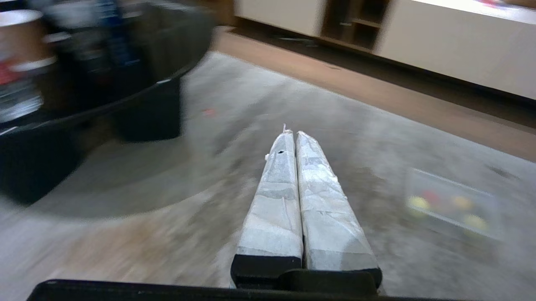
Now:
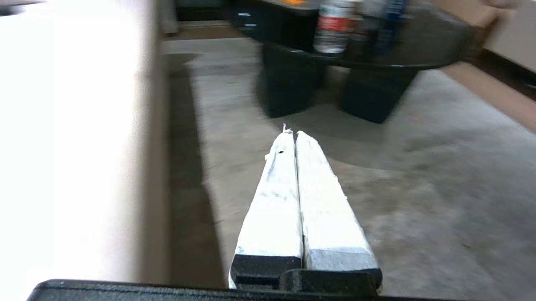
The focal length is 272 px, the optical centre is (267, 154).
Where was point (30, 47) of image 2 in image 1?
out of view
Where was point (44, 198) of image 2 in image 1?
out of view
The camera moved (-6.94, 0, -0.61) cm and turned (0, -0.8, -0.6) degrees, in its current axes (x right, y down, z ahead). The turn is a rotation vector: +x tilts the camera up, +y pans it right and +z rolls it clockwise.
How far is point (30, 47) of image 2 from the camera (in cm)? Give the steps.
In image 1: out of view, so can't triangulate
Depth by eye ≈ 64.5 cm
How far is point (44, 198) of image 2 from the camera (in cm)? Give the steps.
In image 1: out of view, so can't triangulate
Depth by eye ≈ 34.8 cm
